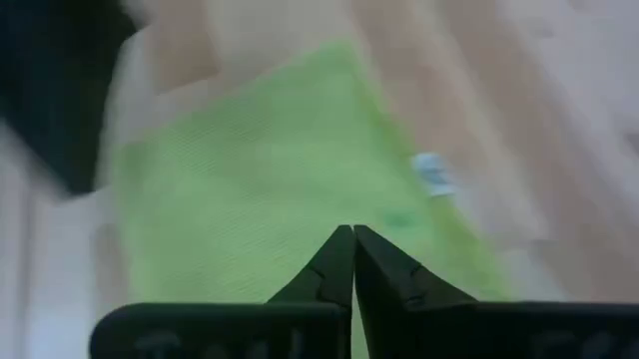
- In the camera's frame, with x right, y down, z forward, what is the (x, y, z) position of the white tag in centimetres?
= [5.4, -0.6, 16.0]
